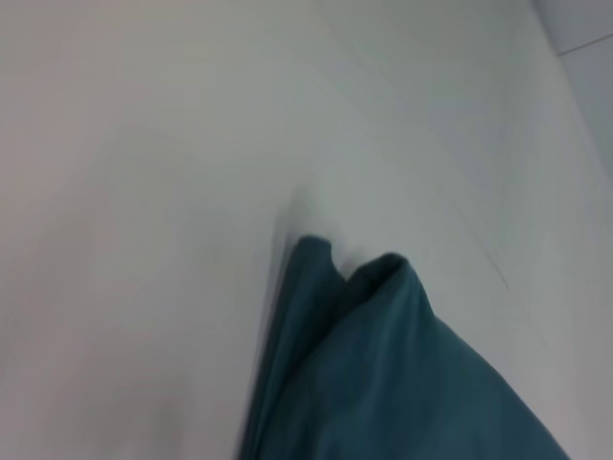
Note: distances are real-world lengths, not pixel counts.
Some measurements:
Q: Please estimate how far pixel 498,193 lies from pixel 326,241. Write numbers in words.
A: twelve inches
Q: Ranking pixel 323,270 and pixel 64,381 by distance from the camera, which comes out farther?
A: pixel 323,270
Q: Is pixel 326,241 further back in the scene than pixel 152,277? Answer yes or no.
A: yes
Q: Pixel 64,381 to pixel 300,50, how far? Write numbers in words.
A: eight inches
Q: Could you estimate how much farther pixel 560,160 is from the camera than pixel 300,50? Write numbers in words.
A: eighteen inches
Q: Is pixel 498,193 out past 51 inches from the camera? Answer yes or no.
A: no
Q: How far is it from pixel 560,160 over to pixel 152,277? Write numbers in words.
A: twenty-eight inches
